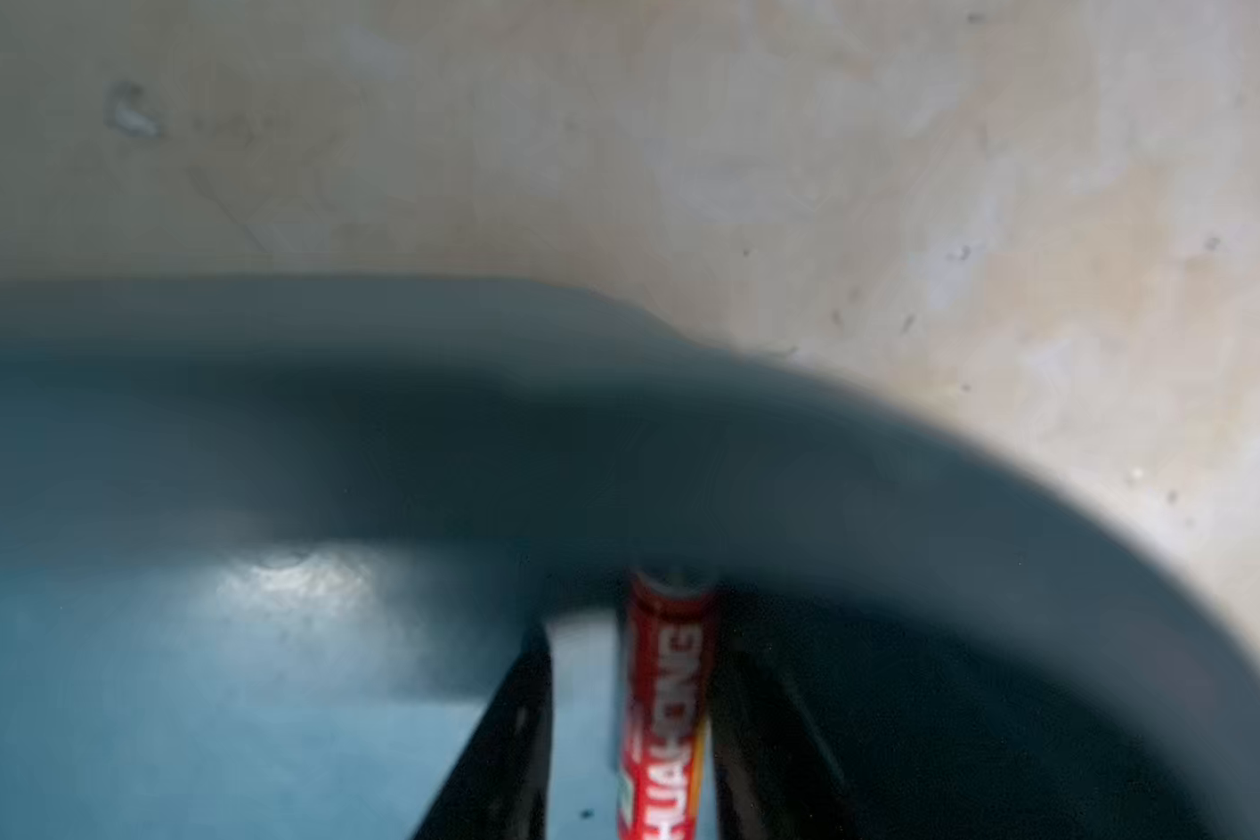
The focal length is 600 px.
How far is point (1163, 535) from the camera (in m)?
0.11
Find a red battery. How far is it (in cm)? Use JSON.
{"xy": [662, 721], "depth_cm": 8.7}
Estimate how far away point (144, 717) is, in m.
0.09
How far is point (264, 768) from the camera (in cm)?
9.2
